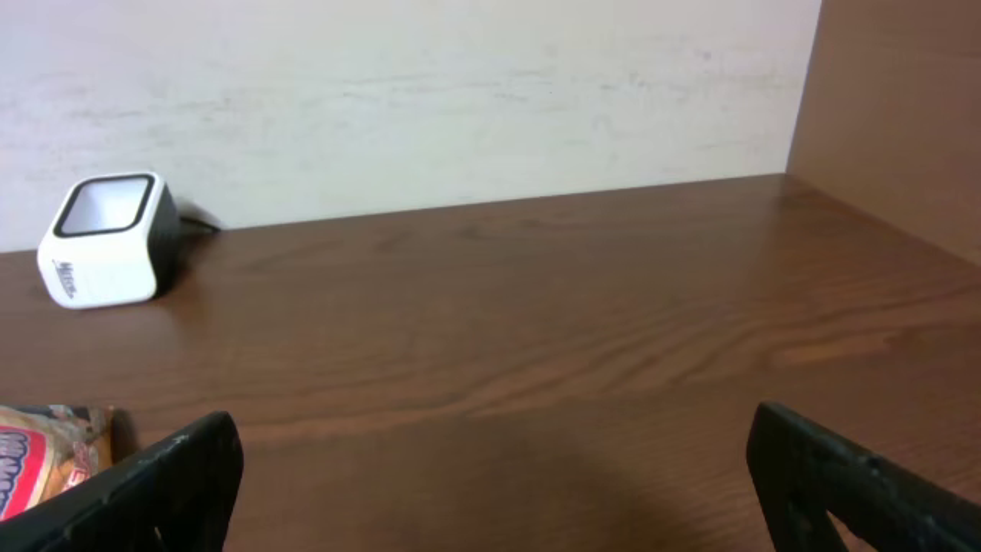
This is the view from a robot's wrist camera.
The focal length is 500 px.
Question: Relative to my fingertips, how far to the side is the snack bag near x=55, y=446 (millimeters)? Just the number. Positive means left.
Answer: 218

Question: What is the depth value of the snack bag (millimeters)? Just the number.
Answer: 249

